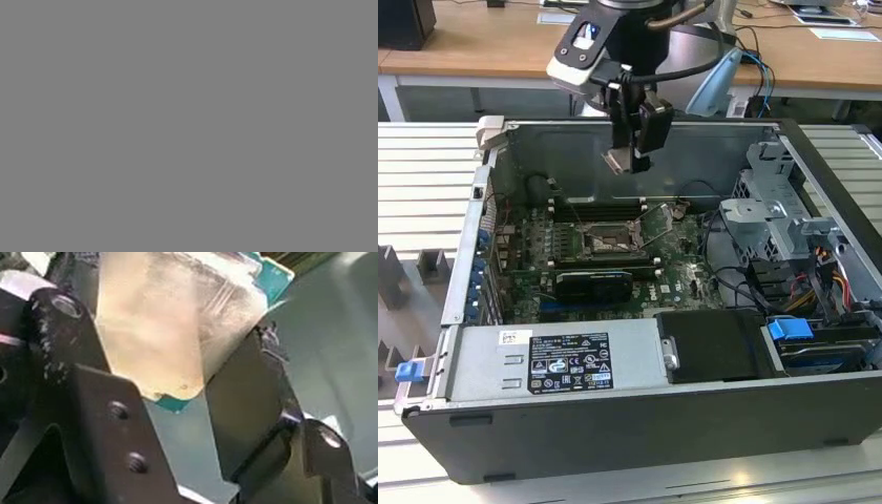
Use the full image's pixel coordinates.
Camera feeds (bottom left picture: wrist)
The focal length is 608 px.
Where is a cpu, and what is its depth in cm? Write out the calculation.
Pixel: (176, 310)
Edge pixels: (97, 264), (236, 344)
Size in pixels = √((236 − 97)² + (344 − 264)²) = 160 px
Physical size ≈ 4.0 cm
Distance = focal length × physical size / size in pixels = 608 × 4.0 / 160 = 15.2 cm
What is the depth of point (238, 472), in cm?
13.1
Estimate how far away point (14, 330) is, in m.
0.111
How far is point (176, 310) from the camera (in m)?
0.145
